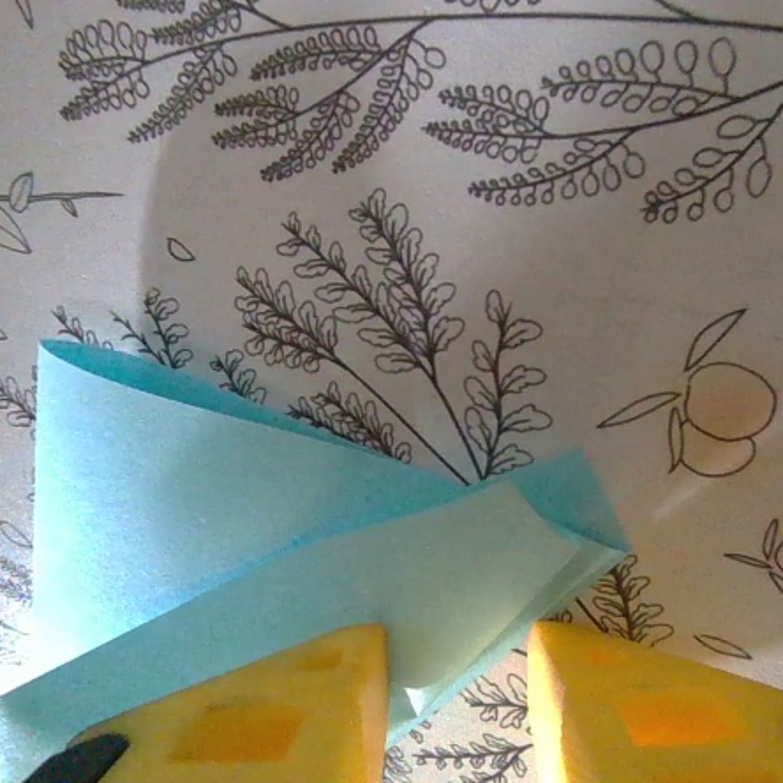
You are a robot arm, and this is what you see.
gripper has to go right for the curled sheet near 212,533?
no
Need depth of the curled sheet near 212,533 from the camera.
Close to 10 cm.
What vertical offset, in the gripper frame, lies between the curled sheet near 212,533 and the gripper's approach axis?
Moving 1 cm up aligns it.
